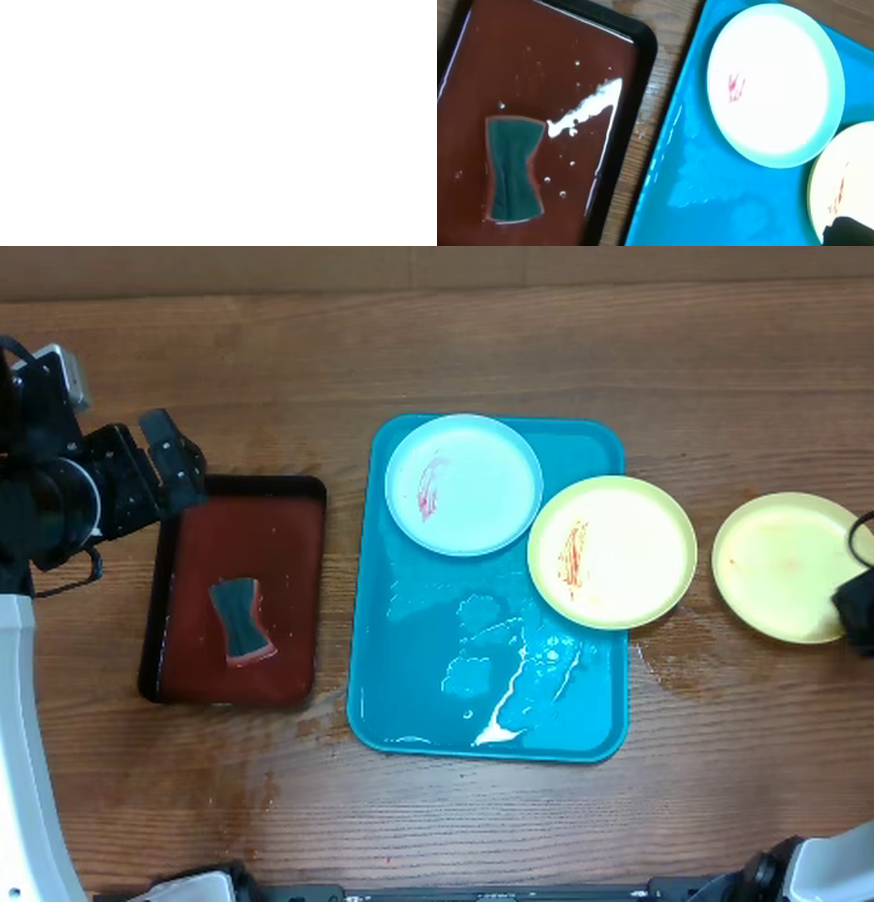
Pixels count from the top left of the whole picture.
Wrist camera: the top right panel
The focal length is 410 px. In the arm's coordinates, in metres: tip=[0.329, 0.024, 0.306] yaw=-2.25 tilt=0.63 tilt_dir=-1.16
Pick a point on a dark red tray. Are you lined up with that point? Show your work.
Dark red tray: at (447, 101)
Going straight down, the gripper lands at: (518, 154)
Gap right in the picture ≈ -0.065 m
Gap up in the picture ≈ 0.048 m
Picture right, in the arm's axes = (cos(yaw), sin(yaw)) = (cos(-2.25), sin(-2.25)) = (-0.628, -0.778)
Picture up, in the arm's axes = (-sin(yaw), cos(yaw)) = (0.778, -0.628)
Move = gap right · picture right + gap up · picture up = -0.065 · (-0.628, -0.778) + 0.048 · (0.778, -0.628) = (0.078, 0.020) m
New position = tip + move = (0.329, 0.024) + (0.078, 0.020) = (0.407, 0.044) m
Distance to move = √(0.078² + 0.020²) = 0.081 m
Lined up (within 0.02 m)? 0.081 ≥ 0.02, so no
